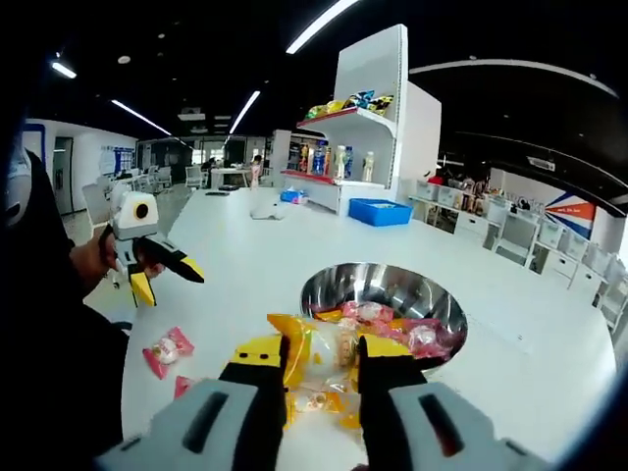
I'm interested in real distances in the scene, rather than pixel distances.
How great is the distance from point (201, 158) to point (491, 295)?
7.403 metres

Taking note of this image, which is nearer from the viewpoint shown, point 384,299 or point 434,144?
point 384,299

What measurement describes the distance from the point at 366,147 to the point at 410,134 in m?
1.905

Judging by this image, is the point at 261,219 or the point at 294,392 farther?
the point at 261,219

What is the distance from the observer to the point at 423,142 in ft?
8.800

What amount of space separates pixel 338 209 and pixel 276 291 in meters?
0.675

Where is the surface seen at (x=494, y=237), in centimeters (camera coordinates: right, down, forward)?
(179.8, 1.6, 163.2)

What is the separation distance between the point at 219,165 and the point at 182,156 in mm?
1391

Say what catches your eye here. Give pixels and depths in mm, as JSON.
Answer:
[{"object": "bowl", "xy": [422, 335], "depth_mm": 209}, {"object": "yellow-wrapped marshmallow", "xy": [314, 363], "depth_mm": 83}]

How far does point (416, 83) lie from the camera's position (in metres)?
2.609

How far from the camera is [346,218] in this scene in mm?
950

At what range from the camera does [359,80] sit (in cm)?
115.5

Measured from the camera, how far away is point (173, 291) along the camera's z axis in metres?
0.303

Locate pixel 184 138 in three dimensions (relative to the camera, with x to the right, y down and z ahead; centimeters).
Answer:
(-449.0, -317.4, 507.4)

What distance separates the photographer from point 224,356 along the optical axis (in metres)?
0.209

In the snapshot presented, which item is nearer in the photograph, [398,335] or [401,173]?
[398,335]

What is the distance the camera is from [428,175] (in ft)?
9.097

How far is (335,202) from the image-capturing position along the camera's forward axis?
0.995 metres
